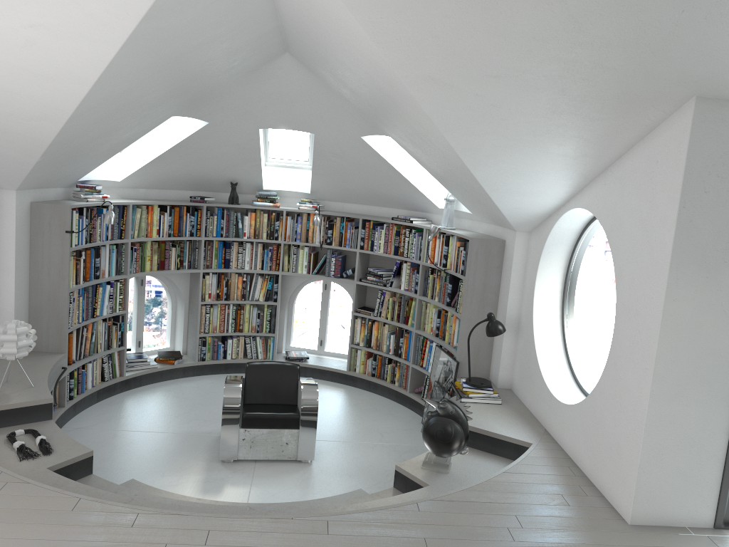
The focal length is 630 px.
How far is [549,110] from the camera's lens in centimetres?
359

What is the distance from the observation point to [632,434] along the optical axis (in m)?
3.73

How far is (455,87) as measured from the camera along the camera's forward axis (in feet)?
11.1

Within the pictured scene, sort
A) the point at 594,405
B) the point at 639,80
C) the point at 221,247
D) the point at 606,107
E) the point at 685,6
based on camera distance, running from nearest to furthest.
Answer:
the point at 685,6 → the point at 639,80 → the point at 606,107 → the point at 594,405 → the point at 221,247

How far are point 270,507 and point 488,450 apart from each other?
1.75 metres

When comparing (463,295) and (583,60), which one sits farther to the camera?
(463,295)

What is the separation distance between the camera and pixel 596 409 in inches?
165

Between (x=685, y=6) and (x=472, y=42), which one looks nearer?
(x=685, y=6)

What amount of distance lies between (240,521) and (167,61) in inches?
107

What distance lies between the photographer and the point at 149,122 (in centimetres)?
542

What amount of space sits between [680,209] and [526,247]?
7.55ft

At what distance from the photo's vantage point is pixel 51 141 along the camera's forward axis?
4323 mm

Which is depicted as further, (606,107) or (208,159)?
(208,159)

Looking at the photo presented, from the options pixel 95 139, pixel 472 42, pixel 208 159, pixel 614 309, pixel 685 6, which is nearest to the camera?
pixel 685 6

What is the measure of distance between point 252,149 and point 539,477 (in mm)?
4440

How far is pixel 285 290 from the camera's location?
800 centimetres

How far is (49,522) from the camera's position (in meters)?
3.21

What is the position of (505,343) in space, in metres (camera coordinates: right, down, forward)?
(1.30, 0.82, 5.84)

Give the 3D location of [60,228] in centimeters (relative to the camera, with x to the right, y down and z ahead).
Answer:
(-271, -23, 564)

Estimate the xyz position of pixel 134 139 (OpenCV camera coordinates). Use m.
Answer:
(-2.10, -1.05, 5.78)

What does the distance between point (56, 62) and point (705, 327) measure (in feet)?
12.6

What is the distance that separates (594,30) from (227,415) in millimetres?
4097

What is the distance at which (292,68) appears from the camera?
5.70 metres
